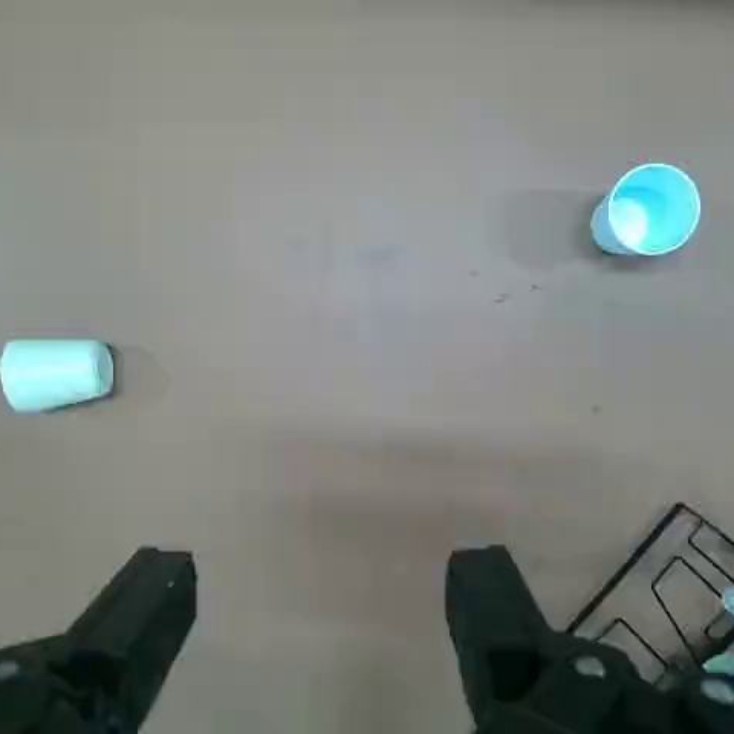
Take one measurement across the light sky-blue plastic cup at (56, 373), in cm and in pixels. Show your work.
Actual size ~ 6.7 cm
Edge pixels: (56, 340), (56, 407)
Size in the image = 407 - 340 = 67 px
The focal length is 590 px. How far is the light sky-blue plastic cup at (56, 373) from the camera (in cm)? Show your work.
Depth = focal length * actual size / size in the image = 590 * 6.7 / 67 = 59.0 cm
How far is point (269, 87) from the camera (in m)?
0.587
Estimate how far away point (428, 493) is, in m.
0.610
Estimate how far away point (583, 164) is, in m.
0.575
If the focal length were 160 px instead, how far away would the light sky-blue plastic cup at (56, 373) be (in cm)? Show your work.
Depth = focal length * actual size / size in the image = 160 * 6.7 / 67 = 16.0 cm
